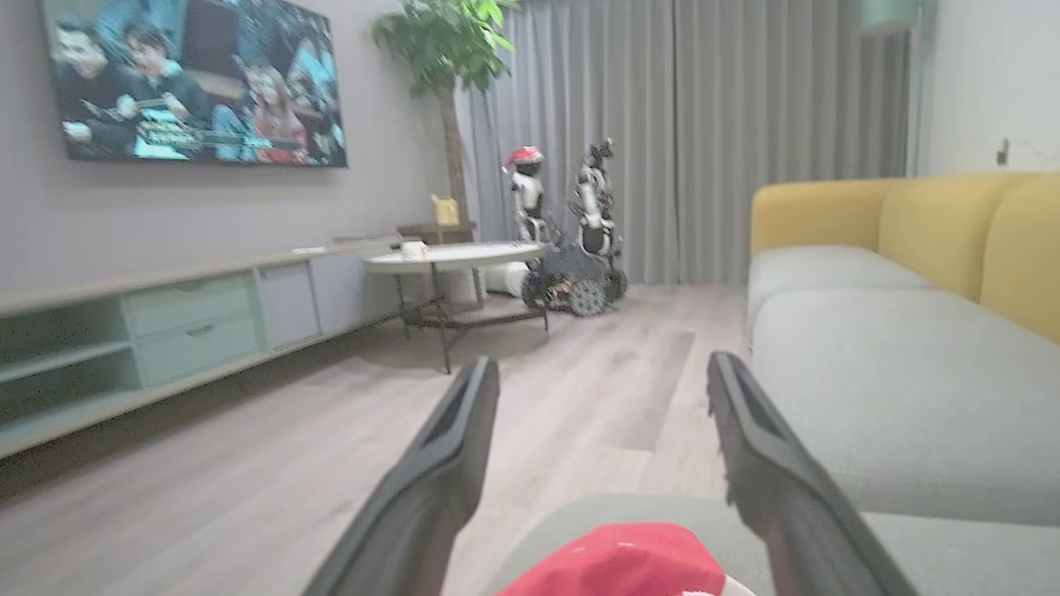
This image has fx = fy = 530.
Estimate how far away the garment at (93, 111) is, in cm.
164.3
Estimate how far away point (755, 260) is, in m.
2.622
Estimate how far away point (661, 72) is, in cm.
358.7
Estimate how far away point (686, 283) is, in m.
3.855
